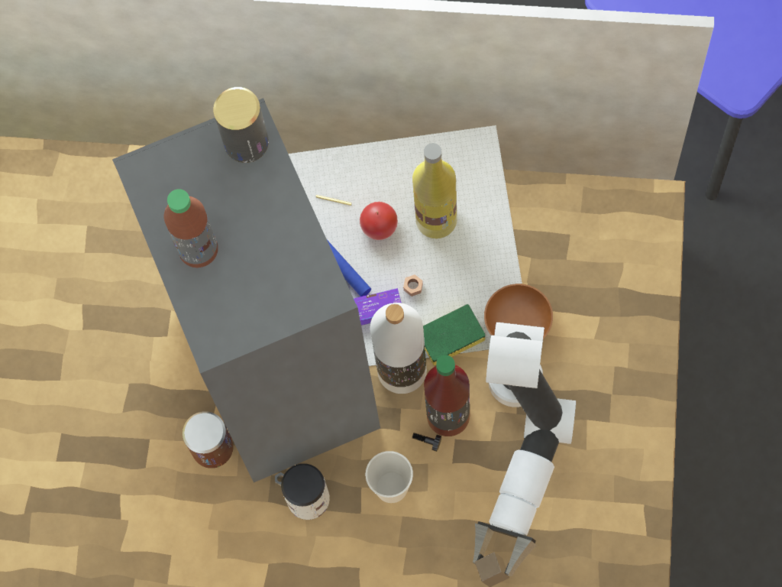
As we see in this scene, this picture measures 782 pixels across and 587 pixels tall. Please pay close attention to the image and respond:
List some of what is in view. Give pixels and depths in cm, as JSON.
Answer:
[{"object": "block", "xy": [491, 569], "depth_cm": 288.8}]

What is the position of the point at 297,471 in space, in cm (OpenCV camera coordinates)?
(-15.8, 29.9, 299.0)

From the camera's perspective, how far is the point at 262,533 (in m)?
3.068

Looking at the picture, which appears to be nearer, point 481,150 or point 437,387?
point 437,387

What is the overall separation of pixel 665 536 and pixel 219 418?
31.07 inches

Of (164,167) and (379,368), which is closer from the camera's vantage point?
(164,167)

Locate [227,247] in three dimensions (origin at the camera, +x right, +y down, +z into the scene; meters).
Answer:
(-0.235, -0.067, 2.559)

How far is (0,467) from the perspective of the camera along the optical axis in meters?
3.130

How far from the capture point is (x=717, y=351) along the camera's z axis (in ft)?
12.804

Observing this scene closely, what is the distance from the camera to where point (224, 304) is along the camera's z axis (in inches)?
99.59

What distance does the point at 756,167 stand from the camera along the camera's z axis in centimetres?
404.8

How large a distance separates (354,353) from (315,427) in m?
0.299

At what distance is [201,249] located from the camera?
2493 millimetres

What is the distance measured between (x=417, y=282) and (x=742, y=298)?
3.416 feet

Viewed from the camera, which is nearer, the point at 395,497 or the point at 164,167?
the point at 164,167

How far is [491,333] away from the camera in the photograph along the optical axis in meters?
3.138

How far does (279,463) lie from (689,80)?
1016 millimetres

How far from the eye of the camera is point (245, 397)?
105.16 inches
